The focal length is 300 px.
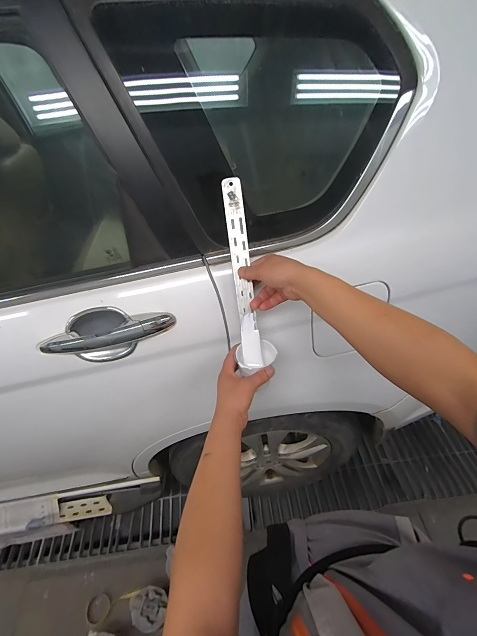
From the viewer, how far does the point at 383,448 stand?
140.4 cm

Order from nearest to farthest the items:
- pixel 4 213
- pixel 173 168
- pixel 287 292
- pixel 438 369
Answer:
pixel 438 369 < pixel 287 292 < pixel 173 168 < pixel 4 213

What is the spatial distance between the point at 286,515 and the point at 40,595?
1.025 m

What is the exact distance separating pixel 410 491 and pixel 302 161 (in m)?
1.488

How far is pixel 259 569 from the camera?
394 millimetres

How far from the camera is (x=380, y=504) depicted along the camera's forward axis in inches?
50.09

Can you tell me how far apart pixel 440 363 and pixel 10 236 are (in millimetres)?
1831

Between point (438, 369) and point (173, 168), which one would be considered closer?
point (438, 369)

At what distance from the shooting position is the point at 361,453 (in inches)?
55.40

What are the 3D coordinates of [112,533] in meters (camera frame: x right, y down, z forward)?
(-0.565, 0.963, 1.328)

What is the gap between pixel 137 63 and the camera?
46.0cm

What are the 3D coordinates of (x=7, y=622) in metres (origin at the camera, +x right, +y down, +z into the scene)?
(-0.888, 1.173, 1.144)

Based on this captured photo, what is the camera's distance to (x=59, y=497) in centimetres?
112.5

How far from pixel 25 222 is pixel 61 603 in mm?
1647

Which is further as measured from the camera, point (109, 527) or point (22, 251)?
point (22, 251)

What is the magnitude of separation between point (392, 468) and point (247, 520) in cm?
69.7

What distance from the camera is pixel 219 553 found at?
304 millimetres

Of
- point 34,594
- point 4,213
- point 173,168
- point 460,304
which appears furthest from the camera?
point 4,213

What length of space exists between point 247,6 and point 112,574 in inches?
69.76

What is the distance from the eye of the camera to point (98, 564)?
1221mm

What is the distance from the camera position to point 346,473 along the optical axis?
1360mm

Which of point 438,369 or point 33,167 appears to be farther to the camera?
point 33,167

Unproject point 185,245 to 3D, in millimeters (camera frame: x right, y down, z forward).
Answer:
(-101, -139, 566)
